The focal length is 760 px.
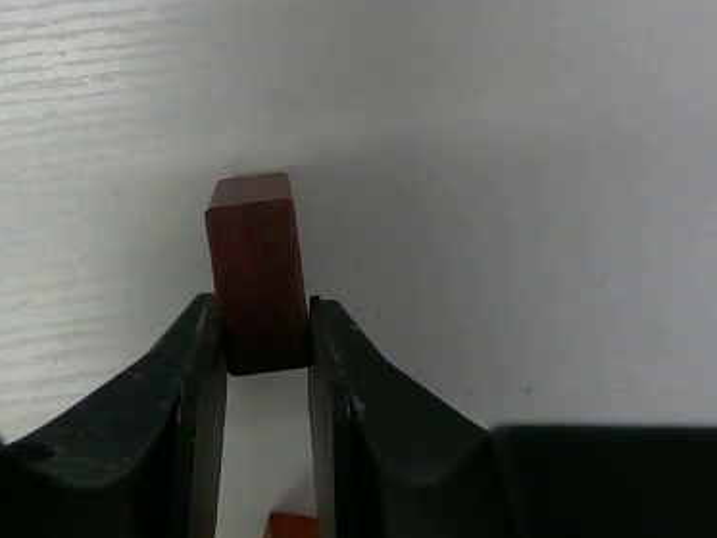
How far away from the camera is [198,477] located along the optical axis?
0.087 m

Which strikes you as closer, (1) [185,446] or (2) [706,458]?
(2) [706,458]

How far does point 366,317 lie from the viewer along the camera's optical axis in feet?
0.545

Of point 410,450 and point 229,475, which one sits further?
point 229,475

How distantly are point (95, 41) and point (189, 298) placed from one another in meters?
0.056

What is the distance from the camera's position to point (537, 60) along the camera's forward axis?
0.157 m

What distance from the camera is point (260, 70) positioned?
14.7 centimetres

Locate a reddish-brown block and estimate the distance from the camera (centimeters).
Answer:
[256, 254], 13.1 centimeters

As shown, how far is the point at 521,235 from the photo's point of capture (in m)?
0.167

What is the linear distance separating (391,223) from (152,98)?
5.5 cm

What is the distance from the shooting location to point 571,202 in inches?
6.59

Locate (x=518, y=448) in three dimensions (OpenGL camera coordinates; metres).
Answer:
(0.007, -0.008, -0.035)

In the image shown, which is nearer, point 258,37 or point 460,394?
point 258,37

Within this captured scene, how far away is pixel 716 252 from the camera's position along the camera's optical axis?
0.177 m

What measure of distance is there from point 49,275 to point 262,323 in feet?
0.164

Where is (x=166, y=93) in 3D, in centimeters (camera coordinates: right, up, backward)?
(-3.8, 3.5, -14.5)

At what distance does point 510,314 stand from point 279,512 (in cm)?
6.8

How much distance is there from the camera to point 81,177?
0.146 m
